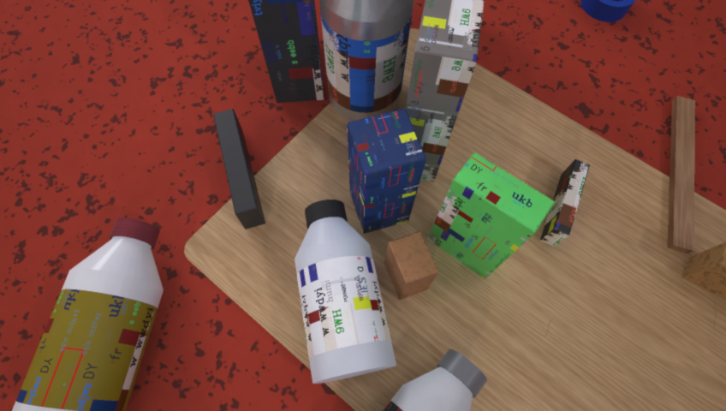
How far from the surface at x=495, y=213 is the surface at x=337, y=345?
4.8 in
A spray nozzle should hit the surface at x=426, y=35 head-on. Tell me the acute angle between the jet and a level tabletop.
90 deg
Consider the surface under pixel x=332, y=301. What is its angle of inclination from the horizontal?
12 deg
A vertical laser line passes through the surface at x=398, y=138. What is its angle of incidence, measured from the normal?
0 deg
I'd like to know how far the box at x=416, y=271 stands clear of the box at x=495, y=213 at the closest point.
0.7 in
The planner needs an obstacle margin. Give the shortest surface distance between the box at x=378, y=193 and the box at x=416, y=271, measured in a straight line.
1.0 in
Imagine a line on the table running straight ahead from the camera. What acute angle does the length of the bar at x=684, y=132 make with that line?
16 deg
